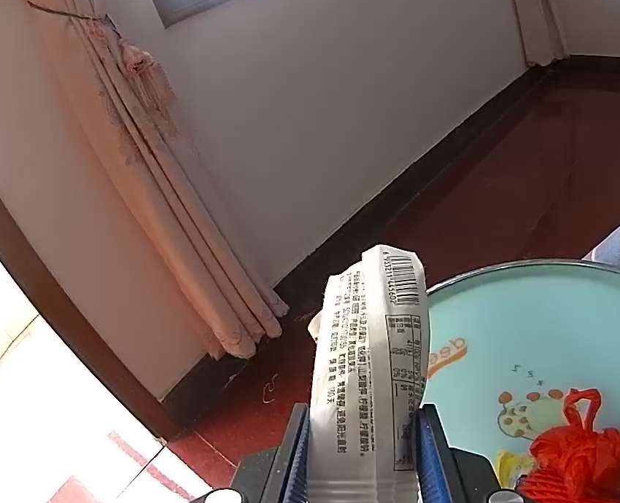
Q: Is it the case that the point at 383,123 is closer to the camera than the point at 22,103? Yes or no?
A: no
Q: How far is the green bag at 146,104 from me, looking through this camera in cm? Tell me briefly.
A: I don't see a green bag.
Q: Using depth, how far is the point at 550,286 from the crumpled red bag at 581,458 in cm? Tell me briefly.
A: Approximately 13.0cm.
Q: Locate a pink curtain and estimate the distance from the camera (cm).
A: 121,75, 76.3cm
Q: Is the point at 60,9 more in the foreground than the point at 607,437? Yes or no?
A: no
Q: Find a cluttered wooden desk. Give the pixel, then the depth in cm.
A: There isn't a cluttered wooden desk in this view.
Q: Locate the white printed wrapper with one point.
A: 366,381
